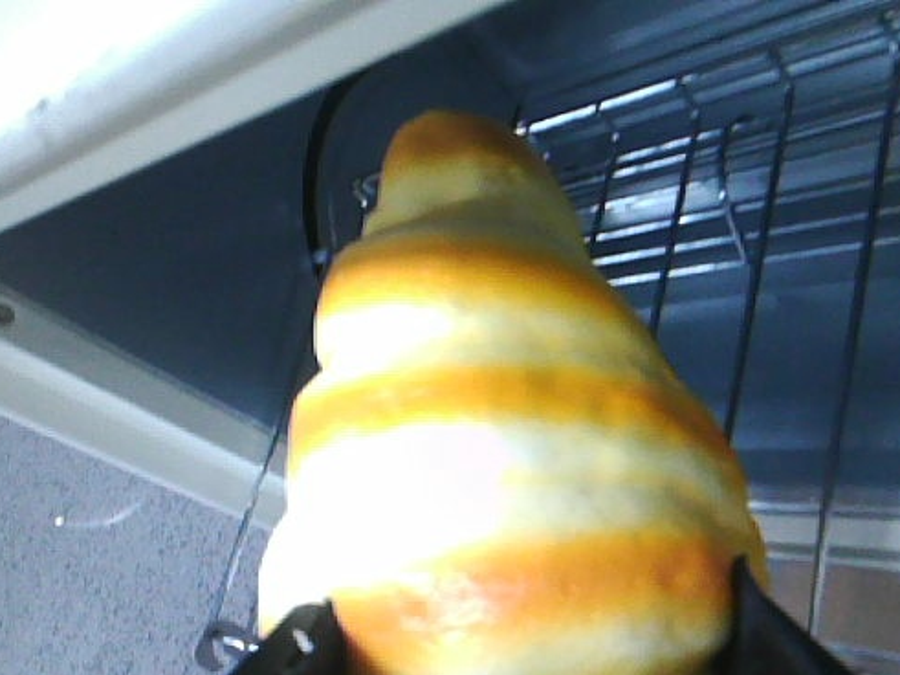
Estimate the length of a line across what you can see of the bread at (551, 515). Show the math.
Physical size ~ 6.3 cm
Opposite edges: (288, 480), (758, 543)
Size in the image = sqrt((758 - 288)**2 + (543 - 480)**2) = 474 px
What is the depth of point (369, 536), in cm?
10.2
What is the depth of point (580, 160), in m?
0.325
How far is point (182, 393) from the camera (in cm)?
26.7
